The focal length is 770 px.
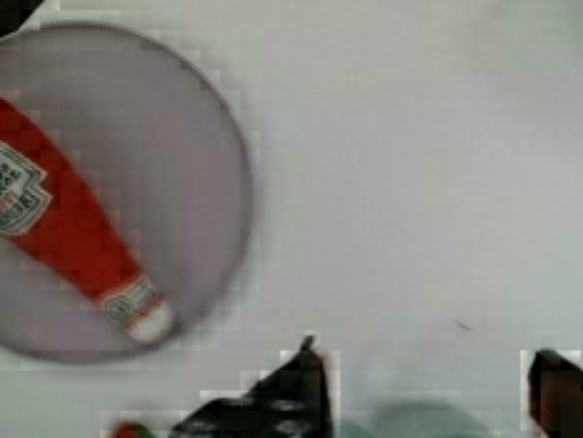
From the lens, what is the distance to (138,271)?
1.577 feet

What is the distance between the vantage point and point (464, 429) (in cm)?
50.3

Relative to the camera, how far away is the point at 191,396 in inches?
19.60

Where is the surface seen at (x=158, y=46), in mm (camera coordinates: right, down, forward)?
(-85, -111, 500)

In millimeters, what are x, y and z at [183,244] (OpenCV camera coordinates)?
(-69, 16, 494)

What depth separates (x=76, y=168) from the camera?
1.608ft

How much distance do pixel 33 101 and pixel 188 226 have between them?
4.99 inches

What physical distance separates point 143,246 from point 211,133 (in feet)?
0.276

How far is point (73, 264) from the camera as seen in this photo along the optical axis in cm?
46.9

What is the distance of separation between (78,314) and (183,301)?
6.8cm

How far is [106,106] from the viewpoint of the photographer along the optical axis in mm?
495

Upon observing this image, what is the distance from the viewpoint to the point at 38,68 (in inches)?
19.47

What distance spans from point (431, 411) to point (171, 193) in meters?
0.221

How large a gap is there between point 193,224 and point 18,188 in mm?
108

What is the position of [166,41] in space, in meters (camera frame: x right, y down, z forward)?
(-0.081, -0.115, 0.505)

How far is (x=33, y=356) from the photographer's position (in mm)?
494

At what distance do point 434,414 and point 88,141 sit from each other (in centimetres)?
28.5

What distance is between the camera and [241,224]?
1.631 ft
